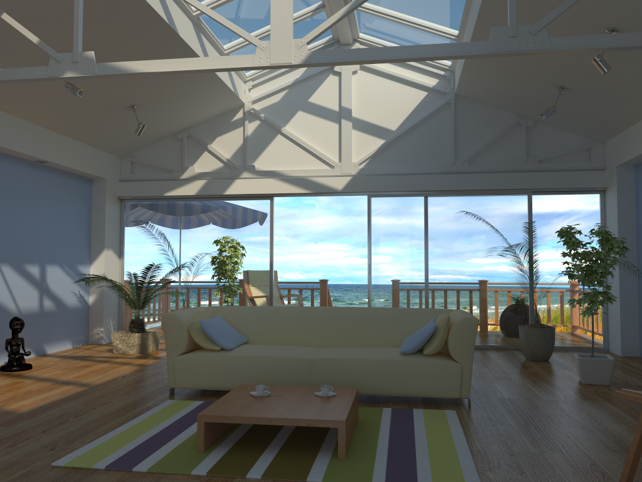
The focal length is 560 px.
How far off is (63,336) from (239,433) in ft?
14.5

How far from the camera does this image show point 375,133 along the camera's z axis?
7.35 meters

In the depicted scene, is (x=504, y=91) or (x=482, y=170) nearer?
(x=504, y=91)

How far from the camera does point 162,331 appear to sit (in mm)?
7666

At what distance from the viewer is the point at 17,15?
4.29 meters

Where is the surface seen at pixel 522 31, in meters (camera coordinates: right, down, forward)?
(1.17, -1.21, 3.21)

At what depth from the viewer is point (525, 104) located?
260 inches

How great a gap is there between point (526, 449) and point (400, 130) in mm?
4963

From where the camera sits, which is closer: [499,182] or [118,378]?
[118,378]

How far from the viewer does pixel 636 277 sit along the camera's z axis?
641cm

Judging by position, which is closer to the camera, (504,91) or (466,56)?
(466,56)

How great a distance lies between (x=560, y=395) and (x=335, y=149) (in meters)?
4.25

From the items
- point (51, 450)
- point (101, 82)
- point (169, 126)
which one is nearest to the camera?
point (51, 450)

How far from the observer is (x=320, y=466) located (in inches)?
108

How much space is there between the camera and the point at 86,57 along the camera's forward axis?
11.9 ft

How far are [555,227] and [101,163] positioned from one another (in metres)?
5.91

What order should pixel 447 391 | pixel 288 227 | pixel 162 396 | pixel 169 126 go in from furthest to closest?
pixel 288 227
pixel 169 126
pixel 162 396
pixel 447 391

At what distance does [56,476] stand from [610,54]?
507cm

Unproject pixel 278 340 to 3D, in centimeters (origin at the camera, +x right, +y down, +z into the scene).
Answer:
(-37, 86, 482)

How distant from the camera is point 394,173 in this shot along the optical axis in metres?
7.20

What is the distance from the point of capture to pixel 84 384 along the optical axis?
4.78m

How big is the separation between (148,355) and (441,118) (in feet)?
15.3

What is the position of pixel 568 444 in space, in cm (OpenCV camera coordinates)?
(140, 115, 315)
